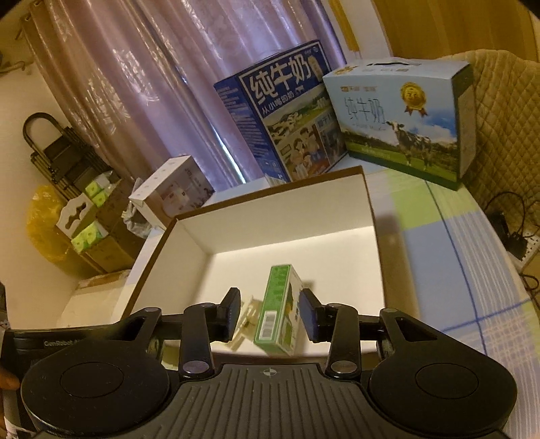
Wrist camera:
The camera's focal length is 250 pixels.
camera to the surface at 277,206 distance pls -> approx. 39.4 cm
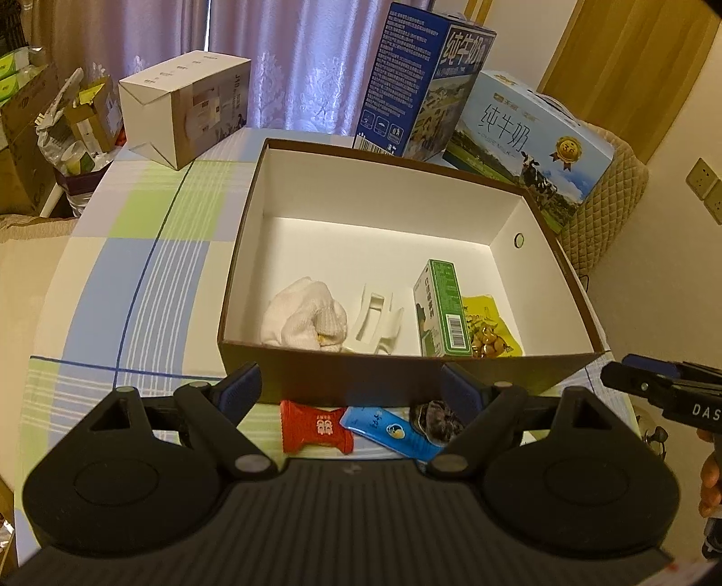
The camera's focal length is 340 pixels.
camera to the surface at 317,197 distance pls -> approx. 40.3 cm
